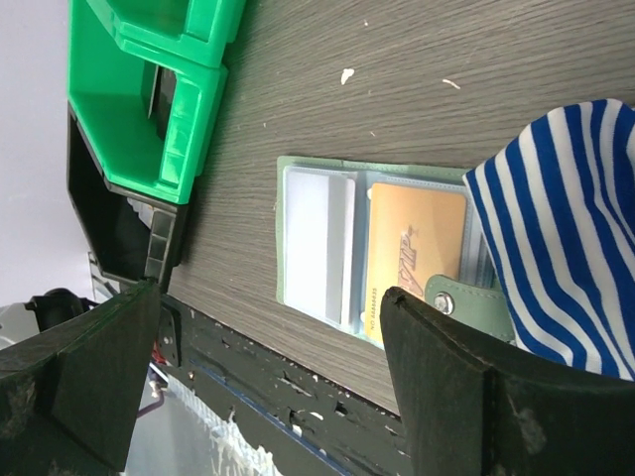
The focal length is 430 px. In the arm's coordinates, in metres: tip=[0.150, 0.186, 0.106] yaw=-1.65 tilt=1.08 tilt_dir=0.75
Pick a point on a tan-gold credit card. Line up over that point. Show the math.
Tan-gold credit card: at (417, 215)
Going straight down, the gripper lands at: (423, 256)
Error right in the picture ≈ -0.004 m
Error up in the picture ≈ 0.019 m
Picture right, in the arm's axes = (cos(yaw), sin(yaw)) = (cos(-1.65), sin(-1.65)) = (-0.079, -0.997)
Picture up, in the arm's axes = (-sin(yaw), cos(yaw)) = (0.997, -0.079)
Move = error right * picture right + error up * picture up = -0.004 * (-0.079, -0.997) + 0.019 * (0.997, -0.079) = (0.019, 0.002) m
Goal = tip + move = (0.150, 0.186) + (0.019, 0.002) = (0.169, 0.188) m
Distance to move = sqrt(0.019^2 + 0.002^2) = 0.019 m
Lined up already (within 0.02 m)? 0.019 < 0.02, so yes
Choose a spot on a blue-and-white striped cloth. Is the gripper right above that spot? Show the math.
Blue-and-white striped cloth: at (586, 193)
Going straight down, the gripper lands at: (423, 256)
Error right in the picture ≈ 0.067 m
Error up in the picture ≈ 0.037 m
Picture right, in the arm's axes = (cos(yaw), sin(yaw)) = (cos(-1.65), sin(-1.65)) = (-0.079, -0.997)
Picture up, in the arm's axes = (-sin(yaw), cos(yaw)) = (0.997, -0.079)
Move = error right * picture right + error up * picture up = 0.067 * (-0.079, -0.997) + 0.037 * (0.997, -0.079) = (0.032, -0.070) m
Goal = tip + move = (0.150, 0.186) + (0.032, -0.070) = (0.182, 0.116) m
Distance to move = sqrt(0.032^2 + (-0.070)^2) = 0.077 m
Lined up (within 0.02 m)? 0.077 >= 0.02, so no
